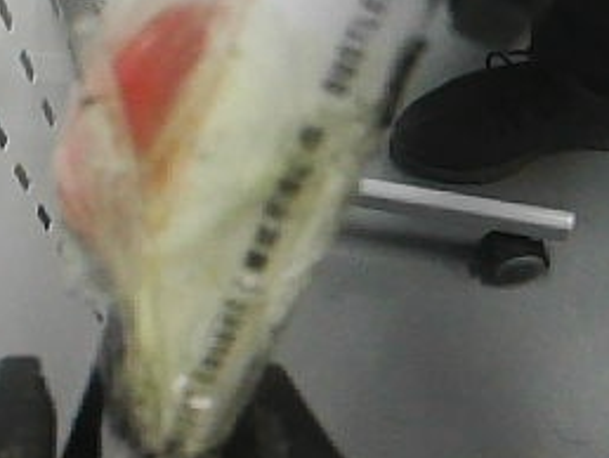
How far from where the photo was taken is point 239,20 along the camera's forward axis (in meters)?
0.084

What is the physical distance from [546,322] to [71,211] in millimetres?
1156

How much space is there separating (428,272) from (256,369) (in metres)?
1.160

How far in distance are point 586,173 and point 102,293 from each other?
123.4 cm

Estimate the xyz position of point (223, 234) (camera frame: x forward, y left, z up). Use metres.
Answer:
(0.093, 0.006, -0.001)

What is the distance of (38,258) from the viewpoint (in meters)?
0.604

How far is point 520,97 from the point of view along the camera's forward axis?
1242mm

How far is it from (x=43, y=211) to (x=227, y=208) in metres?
0.524

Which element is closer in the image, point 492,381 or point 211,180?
point 211,180

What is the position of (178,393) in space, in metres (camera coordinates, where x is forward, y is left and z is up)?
(0.101, 0.011, -0.014)

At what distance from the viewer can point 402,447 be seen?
3.838 feet

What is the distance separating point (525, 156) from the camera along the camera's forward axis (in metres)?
1.262

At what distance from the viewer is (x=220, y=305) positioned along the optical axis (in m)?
0.096

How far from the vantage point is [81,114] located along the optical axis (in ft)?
0.329

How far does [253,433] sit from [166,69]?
3.2 centimetres

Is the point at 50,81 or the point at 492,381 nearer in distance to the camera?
the point at 50,81

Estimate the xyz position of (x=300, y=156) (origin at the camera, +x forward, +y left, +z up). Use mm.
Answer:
(88, 0, 5)

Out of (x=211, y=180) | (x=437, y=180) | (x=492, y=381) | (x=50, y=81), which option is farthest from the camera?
(x=437, y=180)

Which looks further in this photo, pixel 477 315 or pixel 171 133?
pixel 477 315

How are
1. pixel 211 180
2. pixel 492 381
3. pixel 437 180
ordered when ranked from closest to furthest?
pixel 211 180
pixel 492 381
pixel 437 180

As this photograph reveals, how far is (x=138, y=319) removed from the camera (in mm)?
99

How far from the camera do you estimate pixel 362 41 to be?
0.270 ft
